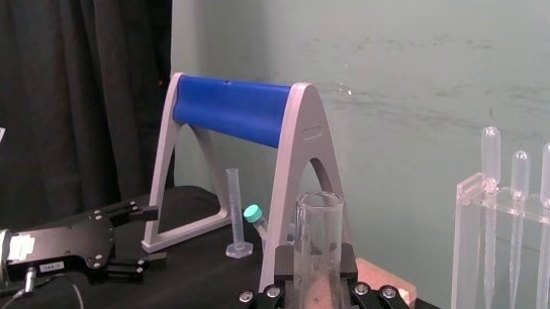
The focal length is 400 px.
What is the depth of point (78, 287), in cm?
53.9
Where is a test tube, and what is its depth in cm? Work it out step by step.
Pixel: (240, 247)
Edges: (239, 181), (239, 258)
Apparent size = 258 - 181 = 77 px
Actual size ≈ 11.6 cm
Depth = focal length × actual size / apparent size = 400 × 11.6 / 77 = 60.3 cm
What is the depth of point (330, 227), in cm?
14.5
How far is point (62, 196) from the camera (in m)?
1.086
